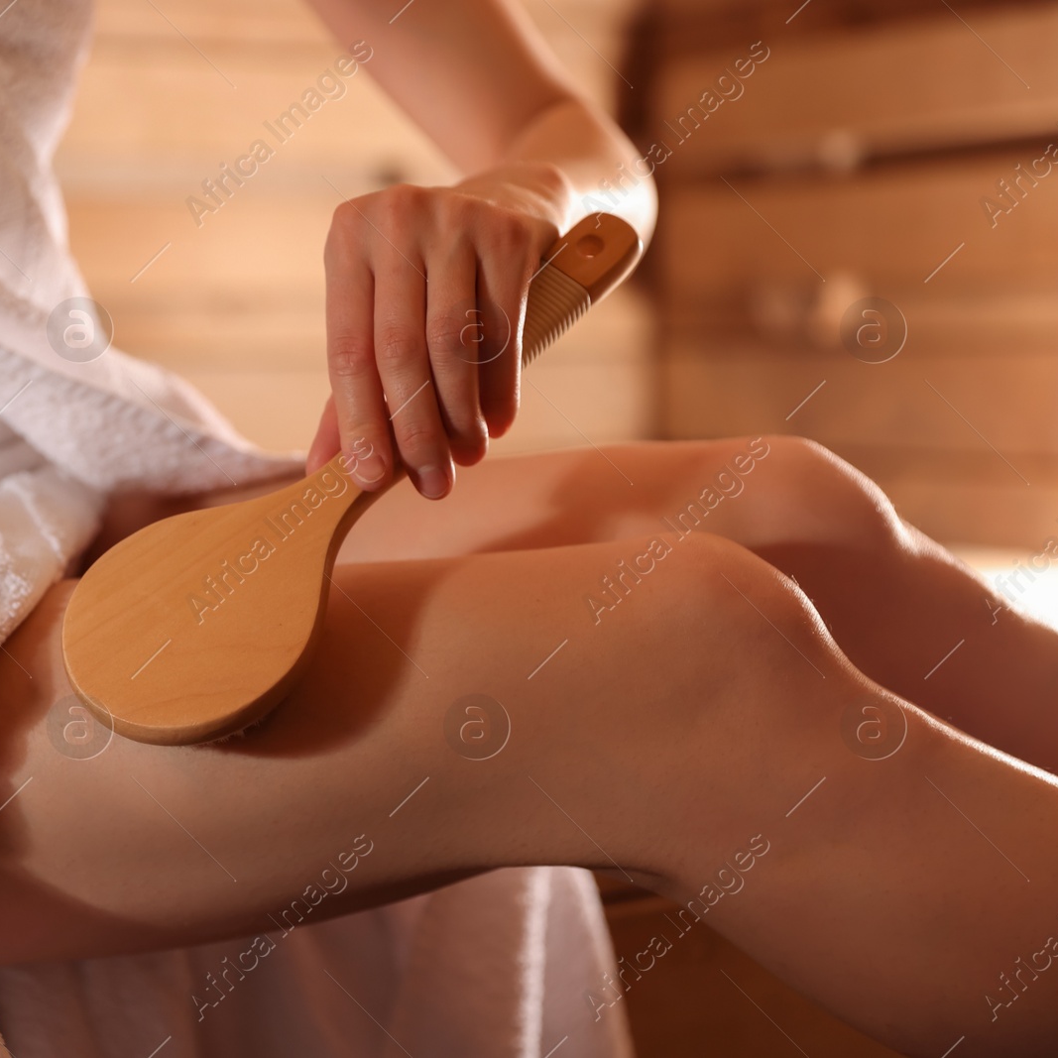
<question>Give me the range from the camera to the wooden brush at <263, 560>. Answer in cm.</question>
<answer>55.7 cm</answer>
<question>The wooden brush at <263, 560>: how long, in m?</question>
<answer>0.235 m</answer>
